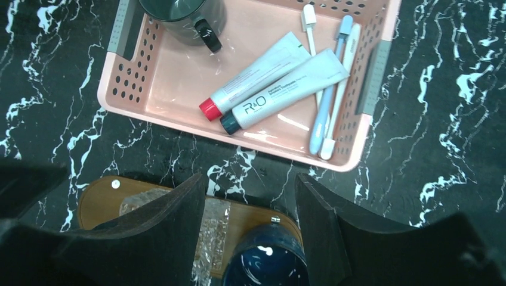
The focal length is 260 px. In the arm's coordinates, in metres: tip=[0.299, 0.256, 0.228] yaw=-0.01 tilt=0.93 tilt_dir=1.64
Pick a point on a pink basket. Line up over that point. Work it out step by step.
Pink basket: pixel (155, 86)
Where the gripper would land: (261, 166)
Error right in the picture ≈ -0.149 m
Error up in the picture ≈ 0.115 m
Picture right, in the arm's axes = (cos(yaw), sin(yaw)) = (cos(-0.01), sin(-0.01)) = (1.000, -0.010)
Picture up, in the arm's axes = (-sin(yaw), cos(yaw)) = (0.010, 1.000)
Move = error right × picture right + error up × picture up = -0.149 × (1.000, -0.010) + 0.115 × (0.010, 1.000) = (-0.148, 0.116) m
Target = tip + move = (0.299, 0.256) + (-0.148, 0.116) = (0.151, 0.372) m
Length of the move = √((-0.148)² + 0.116²) = 0.188 m
Lined up before the move (within 0.02 m)? 0.188 ≥ 0.02, so no
